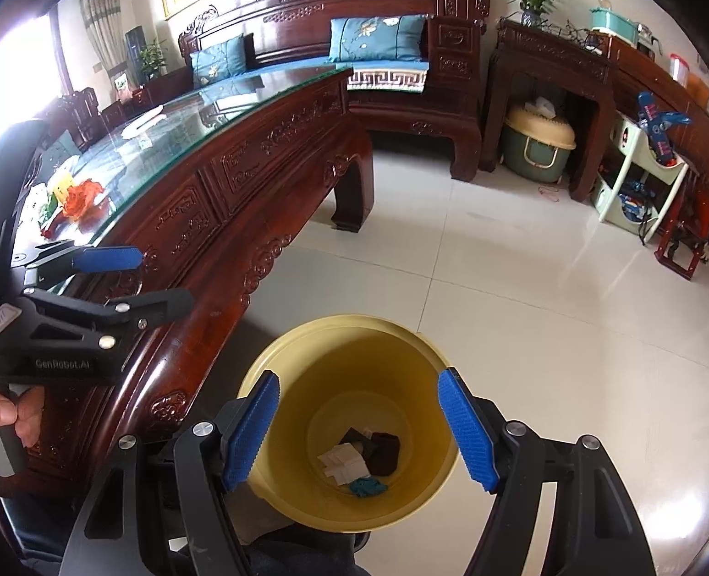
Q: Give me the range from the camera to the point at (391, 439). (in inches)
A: 19.2
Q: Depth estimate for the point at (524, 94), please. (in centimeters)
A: 84.2
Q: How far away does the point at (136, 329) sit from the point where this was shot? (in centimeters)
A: 10.0
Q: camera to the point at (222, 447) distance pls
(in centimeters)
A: 6.3
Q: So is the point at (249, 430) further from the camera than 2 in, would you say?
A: yep
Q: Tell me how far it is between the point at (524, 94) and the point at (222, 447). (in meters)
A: 1.424
